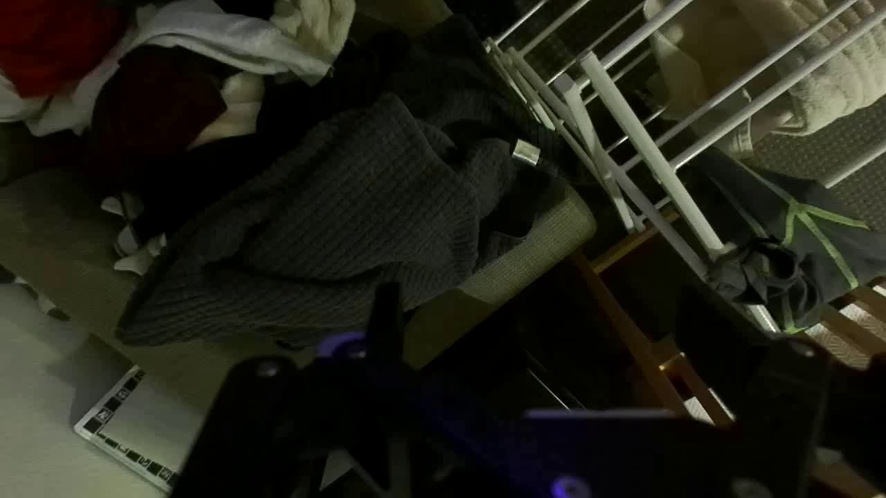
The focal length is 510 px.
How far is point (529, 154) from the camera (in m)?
0.887
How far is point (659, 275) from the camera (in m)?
1.467
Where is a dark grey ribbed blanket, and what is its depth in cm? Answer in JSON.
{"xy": [398, 201], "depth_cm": 67.0}
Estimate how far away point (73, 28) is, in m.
0.707
